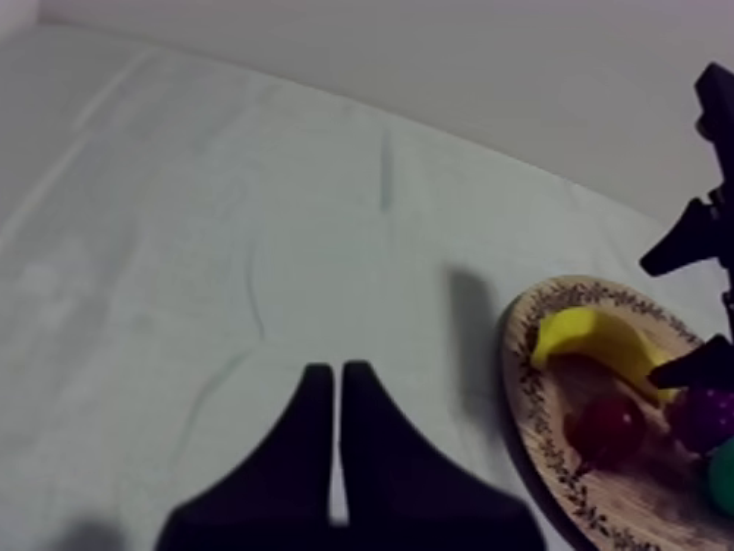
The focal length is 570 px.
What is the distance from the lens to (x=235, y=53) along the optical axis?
61.6cm

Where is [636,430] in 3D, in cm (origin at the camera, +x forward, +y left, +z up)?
(33.7, -18.1, -10.2)

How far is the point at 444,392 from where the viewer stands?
37.3cm

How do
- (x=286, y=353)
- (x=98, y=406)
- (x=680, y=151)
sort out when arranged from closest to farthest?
1. (x=98, y=406)
2. (x=286, y=353)
3. (x=680, y=151)

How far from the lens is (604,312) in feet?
1.384

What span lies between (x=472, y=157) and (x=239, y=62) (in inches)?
11.55

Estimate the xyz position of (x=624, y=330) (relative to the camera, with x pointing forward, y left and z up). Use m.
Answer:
(0.406, -0.200, -0.042)

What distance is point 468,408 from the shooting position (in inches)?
14.49

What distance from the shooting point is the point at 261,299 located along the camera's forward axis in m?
0.381

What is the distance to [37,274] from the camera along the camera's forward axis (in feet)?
1.099

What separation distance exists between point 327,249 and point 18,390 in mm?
250

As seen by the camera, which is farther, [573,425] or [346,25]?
[346,25]

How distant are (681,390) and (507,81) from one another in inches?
15.75

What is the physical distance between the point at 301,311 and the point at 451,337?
0.369 feet

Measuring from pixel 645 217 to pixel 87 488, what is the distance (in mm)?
732

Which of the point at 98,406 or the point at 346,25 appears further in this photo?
the point at 346,25

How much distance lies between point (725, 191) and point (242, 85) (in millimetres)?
486

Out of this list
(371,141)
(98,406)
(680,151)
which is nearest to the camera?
(98,406)

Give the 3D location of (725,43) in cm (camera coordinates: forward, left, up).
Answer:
(55.5, -44.9, 28.5)

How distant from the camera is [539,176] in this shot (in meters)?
0.668

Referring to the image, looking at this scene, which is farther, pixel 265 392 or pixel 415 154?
pixel 415 154

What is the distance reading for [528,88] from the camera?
625 mm

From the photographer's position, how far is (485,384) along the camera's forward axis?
0.390 meters
